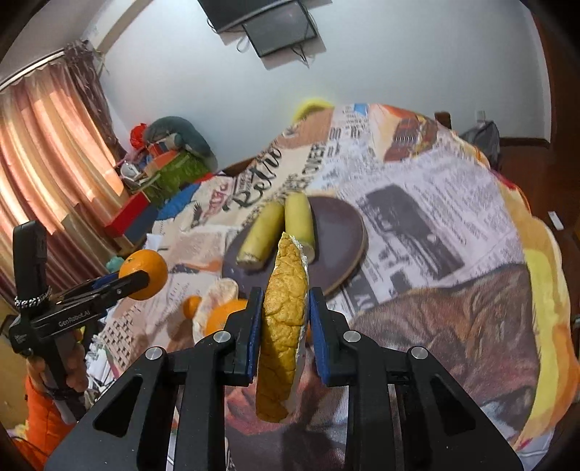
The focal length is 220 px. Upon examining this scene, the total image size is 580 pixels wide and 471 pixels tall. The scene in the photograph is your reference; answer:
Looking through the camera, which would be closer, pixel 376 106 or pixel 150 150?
pixel 376 106

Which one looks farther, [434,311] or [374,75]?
[374,75]

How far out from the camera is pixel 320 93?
123.3 cm

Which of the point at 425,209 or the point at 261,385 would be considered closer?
the point at 261,385

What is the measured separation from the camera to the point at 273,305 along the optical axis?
0.10m

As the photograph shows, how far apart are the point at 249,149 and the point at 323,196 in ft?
4.95

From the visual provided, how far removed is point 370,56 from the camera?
961 millimetres

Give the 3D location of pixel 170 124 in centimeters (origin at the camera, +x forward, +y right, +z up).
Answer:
(140.6, -87.0, 89.9)

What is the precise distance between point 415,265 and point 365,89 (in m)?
1.43

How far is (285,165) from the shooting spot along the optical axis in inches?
21.99

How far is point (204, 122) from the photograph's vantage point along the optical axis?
60.14 inches

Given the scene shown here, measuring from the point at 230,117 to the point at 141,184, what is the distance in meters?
0.88

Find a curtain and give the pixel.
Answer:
(43, 152)

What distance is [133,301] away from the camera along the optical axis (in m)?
0.36

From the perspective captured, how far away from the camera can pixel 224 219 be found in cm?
42.2

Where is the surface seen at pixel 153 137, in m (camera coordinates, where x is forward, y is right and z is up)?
(1.473, -1.069, 0.844)

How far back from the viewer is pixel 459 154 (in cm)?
31.3

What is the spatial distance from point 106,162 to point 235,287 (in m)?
1.99
